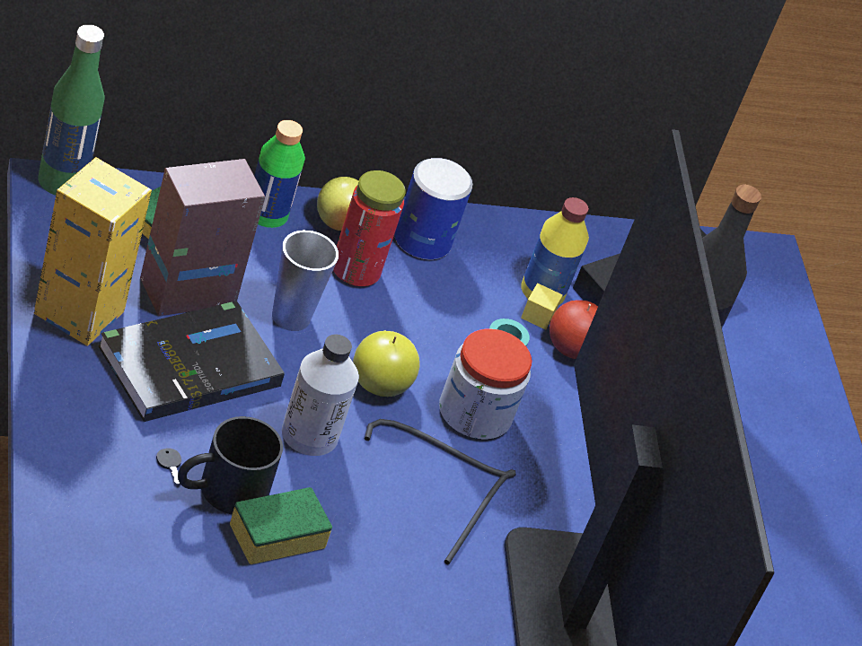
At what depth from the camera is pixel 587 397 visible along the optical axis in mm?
2727

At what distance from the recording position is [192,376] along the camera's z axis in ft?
8.938

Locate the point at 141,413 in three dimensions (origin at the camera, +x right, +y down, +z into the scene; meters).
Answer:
(-0.323, 0.101, 2.694)

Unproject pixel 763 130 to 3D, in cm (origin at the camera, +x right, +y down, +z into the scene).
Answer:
(66.2, -38.3, 480.7)

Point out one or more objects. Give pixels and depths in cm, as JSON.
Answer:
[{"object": "can", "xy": [433, 208], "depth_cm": 292.5}]

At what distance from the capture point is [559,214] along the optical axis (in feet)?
9.565

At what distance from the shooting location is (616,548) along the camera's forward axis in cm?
252.7

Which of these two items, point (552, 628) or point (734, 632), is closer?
point (734, 632)

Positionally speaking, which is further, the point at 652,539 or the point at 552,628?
the point at 552,628

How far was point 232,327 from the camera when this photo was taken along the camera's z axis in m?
2.794

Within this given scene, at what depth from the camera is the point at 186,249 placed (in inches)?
107.94

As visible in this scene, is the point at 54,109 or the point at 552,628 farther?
the point at 54,109

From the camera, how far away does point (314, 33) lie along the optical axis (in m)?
3.264

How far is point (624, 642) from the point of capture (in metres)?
2.494

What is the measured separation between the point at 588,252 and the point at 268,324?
464 millimetres

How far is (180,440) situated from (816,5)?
2.830m

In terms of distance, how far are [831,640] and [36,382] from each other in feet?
3.070

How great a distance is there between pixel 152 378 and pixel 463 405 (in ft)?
1.166
